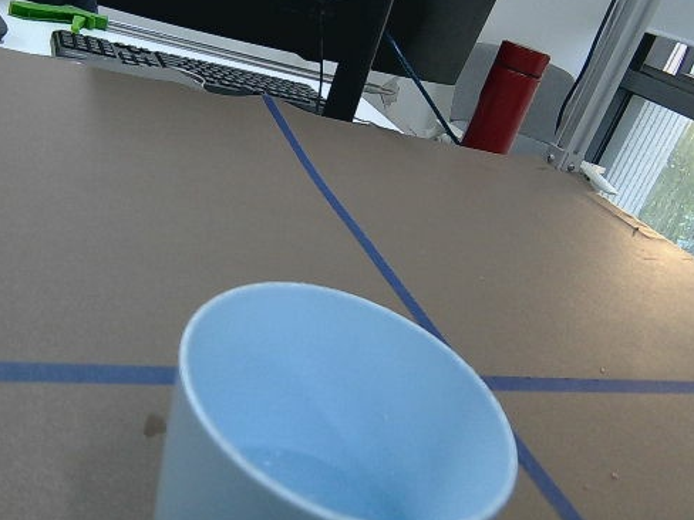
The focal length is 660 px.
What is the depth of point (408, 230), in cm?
46.7
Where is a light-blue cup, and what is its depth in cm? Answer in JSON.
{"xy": [322, 411], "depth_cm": 18.4}
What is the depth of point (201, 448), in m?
0.123
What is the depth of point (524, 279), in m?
0.453
